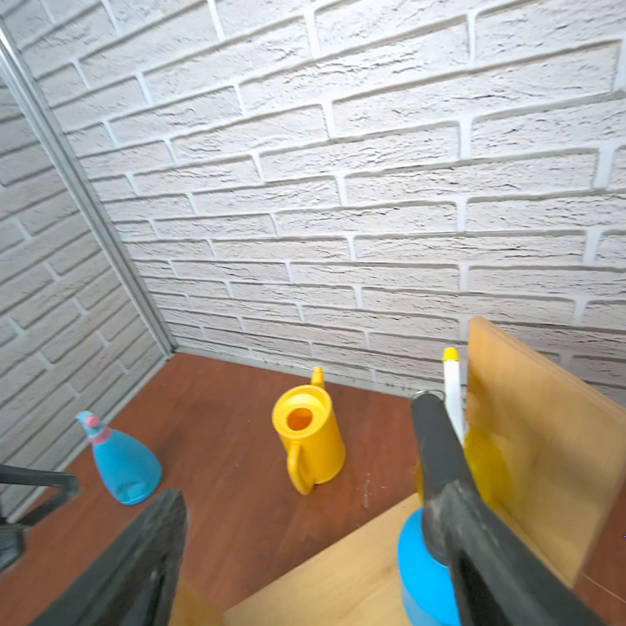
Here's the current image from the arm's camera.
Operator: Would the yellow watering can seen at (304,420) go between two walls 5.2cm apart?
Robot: nope
